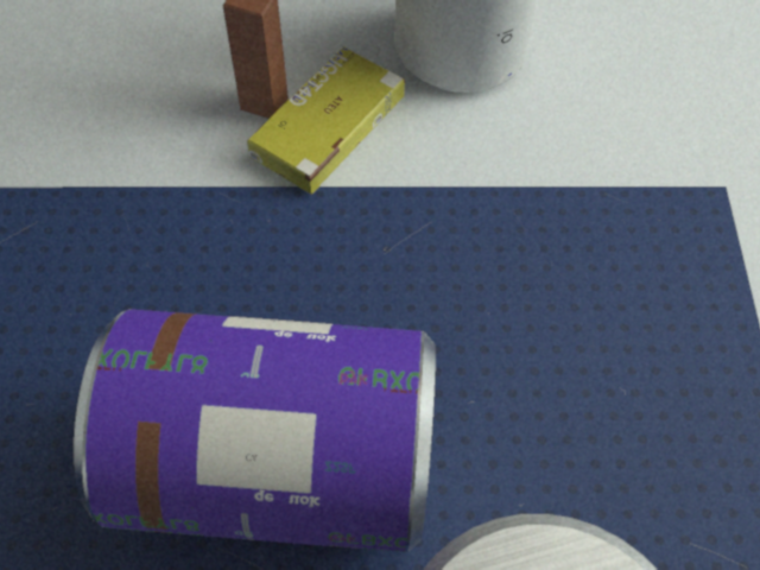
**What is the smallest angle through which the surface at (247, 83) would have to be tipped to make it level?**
~90°

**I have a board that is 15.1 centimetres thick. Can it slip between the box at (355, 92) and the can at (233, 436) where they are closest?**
No

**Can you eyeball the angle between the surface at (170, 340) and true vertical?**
~69°

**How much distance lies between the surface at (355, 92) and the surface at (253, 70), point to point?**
~4.8 centimetres

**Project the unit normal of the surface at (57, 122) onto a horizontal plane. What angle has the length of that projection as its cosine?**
~90°

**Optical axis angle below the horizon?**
~59°

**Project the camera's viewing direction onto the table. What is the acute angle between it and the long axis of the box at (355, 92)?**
~35°

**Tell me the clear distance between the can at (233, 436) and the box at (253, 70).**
~13.0 centimetres

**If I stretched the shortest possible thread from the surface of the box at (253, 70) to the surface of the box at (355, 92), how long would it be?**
~0.4 centimetres

